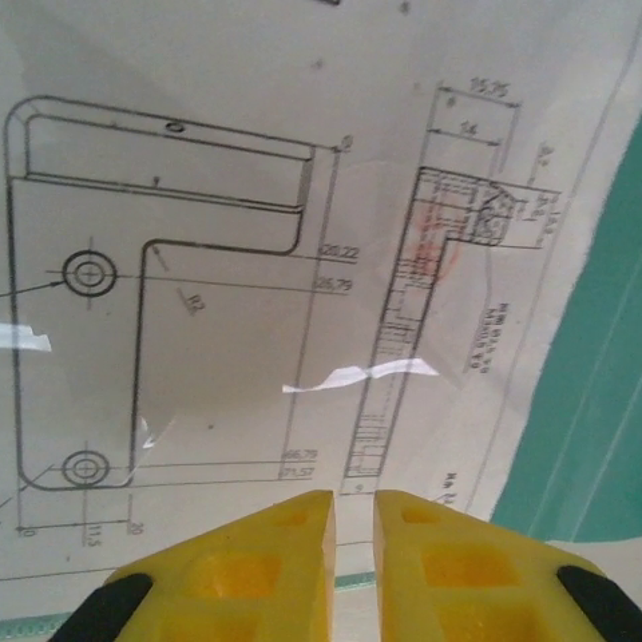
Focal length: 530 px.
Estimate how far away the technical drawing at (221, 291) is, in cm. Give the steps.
True span ≈ 5.9 cm
Edges: (9, 298), (349, 287)
Apparent span = √((349 - 9)² + (298 - 287)²) = 340 px
Depth = focal length × true span / apparent span = 530 × 5.9 / 340 = 9.2 cm
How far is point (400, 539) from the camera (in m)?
0.072
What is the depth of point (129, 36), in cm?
7.6
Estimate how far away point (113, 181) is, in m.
0.083
